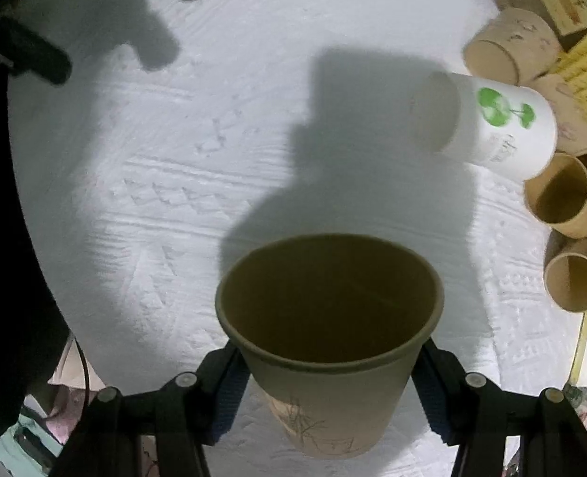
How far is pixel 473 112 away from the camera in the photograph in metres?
0.12

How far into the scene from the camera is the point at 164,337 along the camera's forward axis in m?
0.14

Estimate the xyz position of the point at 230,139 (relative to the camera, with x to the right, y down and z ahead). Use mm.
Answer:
(-35, -54, 149)

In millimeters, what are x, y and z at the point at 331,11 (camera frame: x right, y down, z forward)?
(21, -162, 157)

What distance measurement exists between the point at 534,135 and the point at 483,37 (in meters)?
0.11

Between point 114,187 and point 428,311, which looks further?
point 114,187

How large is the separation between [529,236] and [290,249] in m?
0.24

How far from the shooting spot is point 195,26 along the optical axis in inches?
5.47

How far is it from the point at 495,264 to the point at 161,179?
248 mm

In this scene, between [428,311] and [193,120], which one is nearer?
[428,311]

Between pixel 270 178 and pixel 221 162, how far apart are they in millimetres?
28

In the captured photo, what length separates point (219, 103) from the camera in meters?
0.15

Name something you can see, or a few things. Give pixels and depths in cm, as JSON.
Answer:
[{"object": "brown cup", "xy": [328, 332], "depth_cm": 12.8}]

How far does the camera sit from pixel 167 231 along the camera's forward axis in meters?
0.14

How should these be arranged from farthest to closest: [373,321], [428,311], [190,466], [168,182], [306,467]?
[306,467], [168,182], [373,321], [428,311], [190,466]

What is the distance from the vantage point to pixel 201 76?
143 millimetres

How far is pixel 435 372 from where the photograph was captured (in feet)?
0.25

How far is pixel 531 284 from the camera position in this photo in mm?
209
